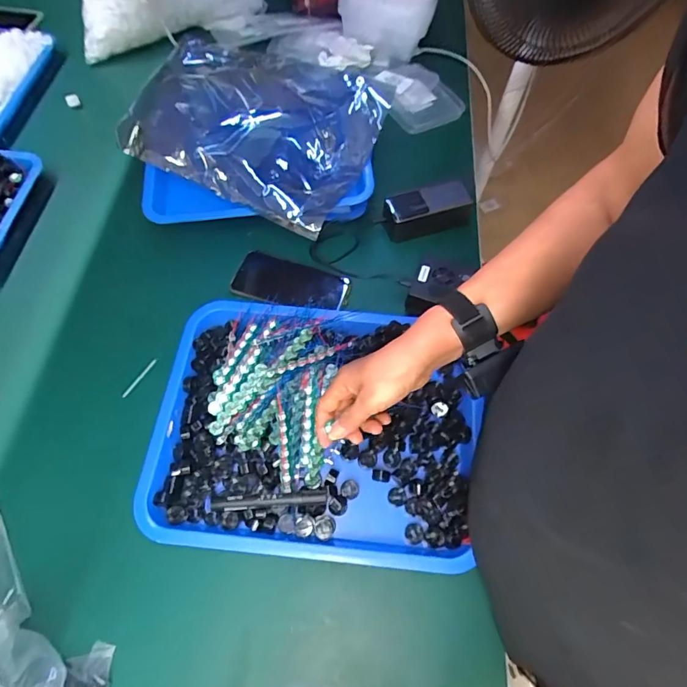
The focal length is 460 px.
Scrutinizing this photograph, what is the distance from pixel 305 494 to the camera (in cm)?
49.3

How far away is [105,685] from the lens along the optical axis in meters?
0.44

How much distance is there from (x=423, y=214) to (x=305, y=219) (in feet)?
0.59

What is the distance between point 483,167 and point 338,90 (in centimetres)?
52.3

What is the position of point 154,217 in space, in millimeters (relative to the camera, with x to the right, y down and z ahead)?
(-263, -176, 634)

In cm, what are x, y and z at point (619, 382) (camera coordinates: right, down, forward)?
(13.8, 1.9, 22.8)

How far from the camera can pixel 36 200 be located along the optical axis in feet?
2.34

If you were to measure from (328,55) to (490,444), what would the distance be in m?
0.77

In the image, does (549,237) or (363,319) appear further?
(363,319)

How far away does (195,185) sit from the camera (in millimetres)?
644

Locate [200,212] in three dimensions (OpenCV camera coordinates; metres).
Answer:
(-0.200, -0.183, 0.635)

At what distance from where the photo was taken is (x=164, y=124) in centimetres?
68.6

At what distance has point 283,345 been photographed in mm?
557

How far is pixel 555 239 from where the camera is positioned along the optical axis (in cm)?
38.3

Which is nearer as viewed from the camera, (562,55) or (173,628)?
(173,628)

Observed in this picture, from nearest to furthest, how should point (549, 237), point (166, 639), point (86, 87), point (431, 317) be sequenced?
point (549, 237) < point (431, 317) < point (166, 639) < point (86, 87)

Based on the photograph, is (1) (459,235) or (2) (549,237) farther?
(1) (459,235)

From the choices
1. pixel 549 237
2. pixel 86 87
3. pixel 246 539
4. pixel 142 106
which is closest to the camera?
pixel 549 237

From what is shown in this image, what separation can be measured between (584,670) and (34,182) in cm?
87.7

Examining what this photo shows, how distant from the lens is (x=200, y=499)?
51.6 cm

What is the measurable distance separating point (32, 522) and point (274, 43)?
85.7 centimetres

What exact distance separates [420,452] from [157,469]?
0.999 feet

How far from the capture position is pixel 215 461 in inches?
20.88
